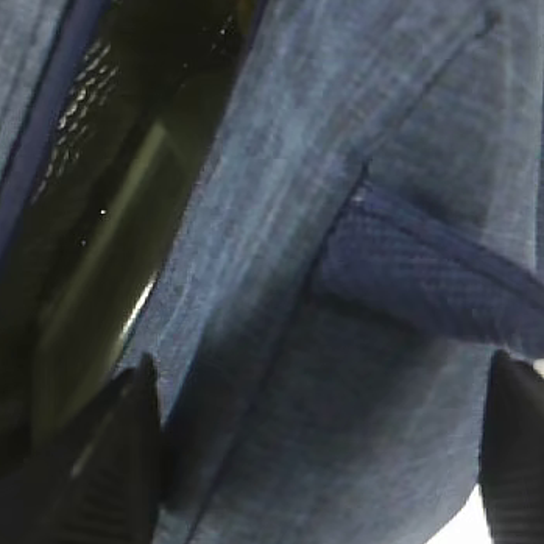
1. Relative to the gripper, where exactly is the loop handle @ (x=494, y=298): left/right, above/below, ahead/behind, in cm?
2.5 centimeters to the right, 2.3 centimeters up, 0.5 centimeters back
